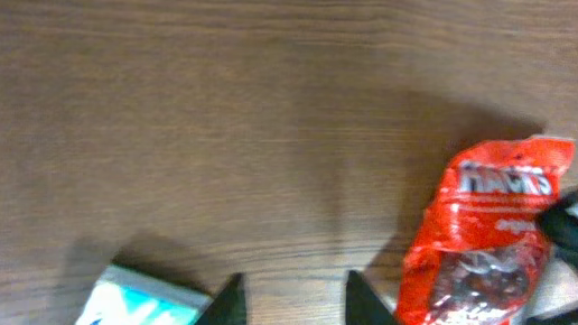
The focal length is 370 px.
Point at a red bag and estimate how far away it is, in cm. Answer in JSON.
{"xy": [478, 252], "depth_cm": 23.7}
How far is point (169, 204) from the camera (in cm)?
22.6
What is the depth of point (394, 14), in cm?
23.4
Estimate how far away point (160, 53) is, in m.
0.211
